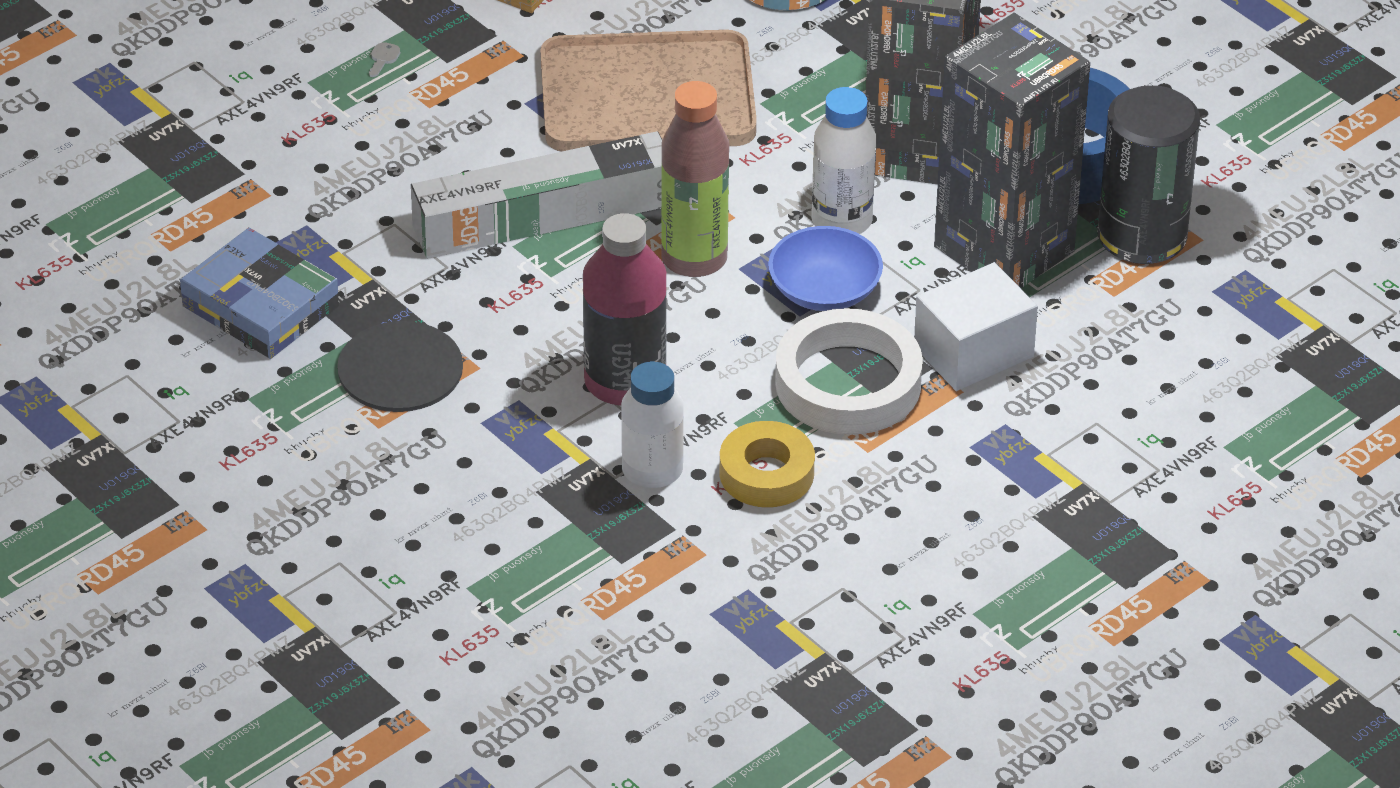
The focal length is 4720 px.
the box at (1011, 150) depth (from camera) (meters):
3.33
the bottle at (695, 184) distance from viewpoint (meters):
3.37
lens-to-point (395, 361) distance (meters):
3.36
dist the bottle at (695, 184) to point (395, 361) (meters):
0.25
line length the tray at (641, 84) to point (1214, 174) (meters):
0.44
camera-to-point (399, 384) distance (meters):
3.35
